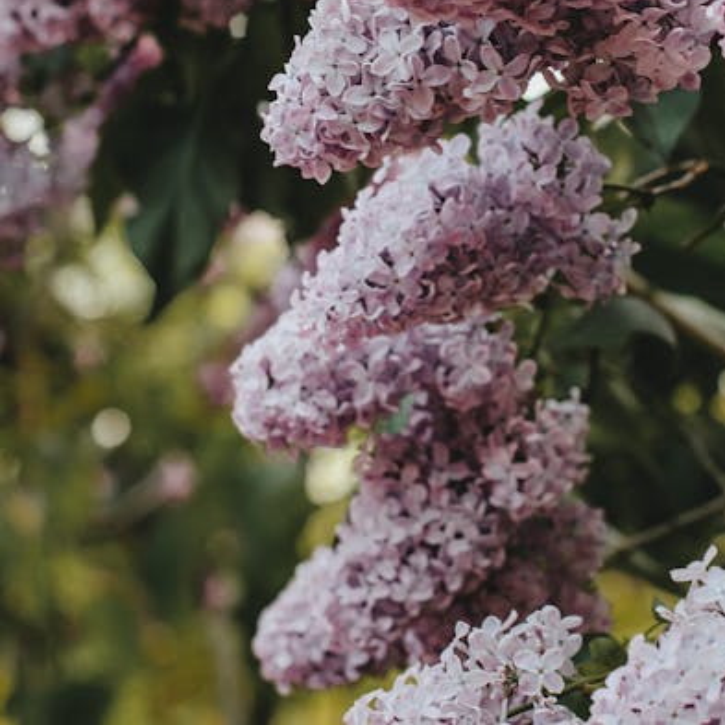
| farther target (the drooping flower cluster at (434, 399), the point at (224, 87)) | the point at (224, 87) |
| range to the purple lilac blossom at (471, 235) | 71 cm |
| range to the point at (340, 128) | 66 cm |
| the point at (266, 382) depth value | 76 cm |
